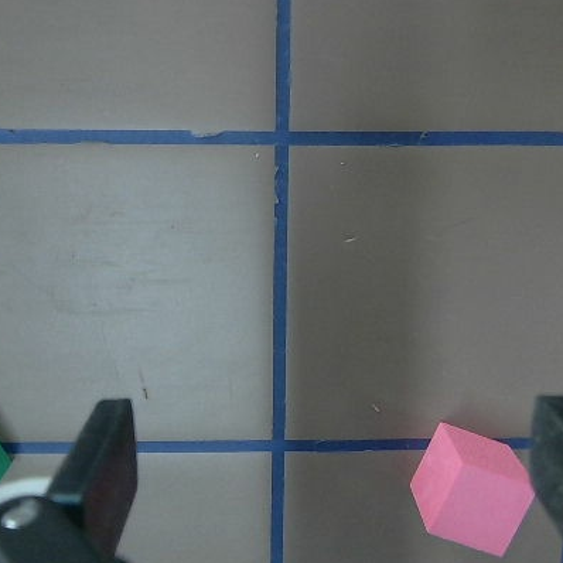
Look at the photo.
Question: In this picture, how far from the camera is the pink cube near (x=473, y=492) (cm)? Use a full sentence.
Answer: The z-distance from the camera to the pink cube near (x=473, y=492) is 45.5 cm.

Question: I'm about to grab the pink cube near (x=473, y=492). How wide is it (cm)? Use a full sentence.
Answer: For the pink cube near (x=473, y=492), the width is 8.5 cm.

